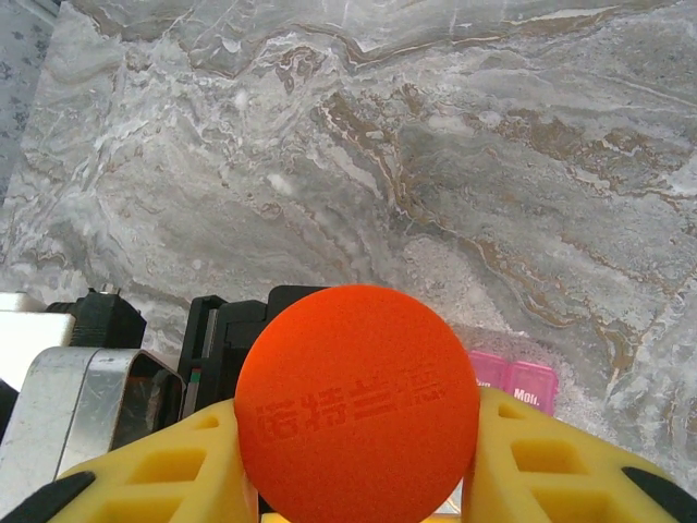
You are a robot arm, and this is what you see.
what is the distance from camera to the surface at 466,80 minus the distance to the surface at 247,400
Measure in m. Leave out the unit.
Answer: 0.261
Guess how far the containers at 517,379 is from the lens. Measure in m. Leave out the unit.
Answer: 0.264
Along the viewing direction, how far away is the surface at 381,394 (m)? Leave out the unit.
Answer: 0.076
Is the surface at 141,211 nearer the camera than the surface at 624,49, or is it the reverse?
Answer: surface at 624,49
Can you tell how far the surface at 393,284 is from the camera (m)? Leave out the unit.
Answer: 0.331
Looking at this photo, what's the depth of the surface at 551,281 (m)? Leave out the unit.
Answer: 0.287
